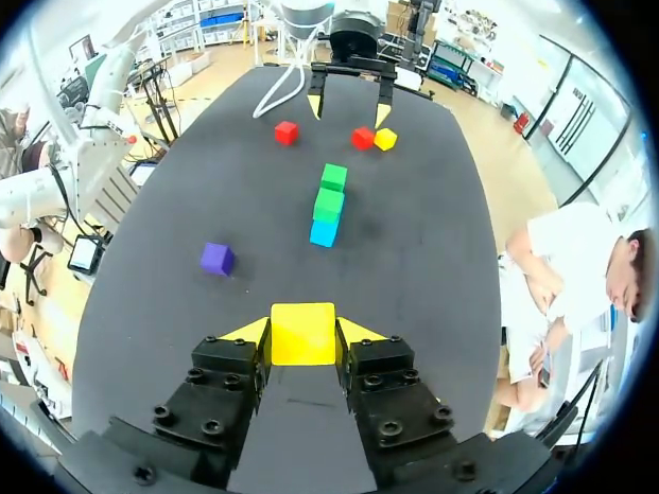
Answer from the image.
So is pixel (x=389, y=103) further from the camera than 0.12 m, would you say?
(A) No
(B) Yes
B
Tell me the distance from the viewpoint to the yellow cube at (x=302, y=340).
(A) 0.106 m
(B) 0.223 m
A
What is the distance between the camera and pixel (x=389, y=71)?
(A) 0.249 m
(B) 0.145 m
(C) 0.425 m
A
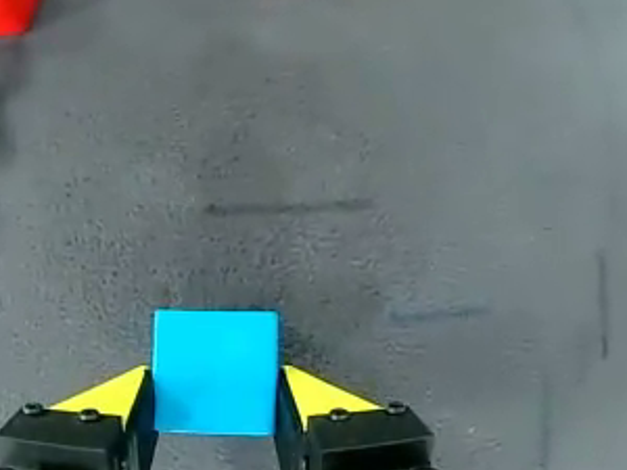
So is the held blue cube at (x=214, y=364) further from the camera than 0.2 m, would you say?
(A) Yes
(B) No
B
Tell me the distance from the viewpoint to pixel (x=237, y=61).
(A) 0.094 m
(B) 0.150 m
B
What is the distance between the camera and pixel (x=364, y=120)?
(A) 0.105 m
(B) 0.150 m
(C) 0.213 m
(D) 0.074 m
B
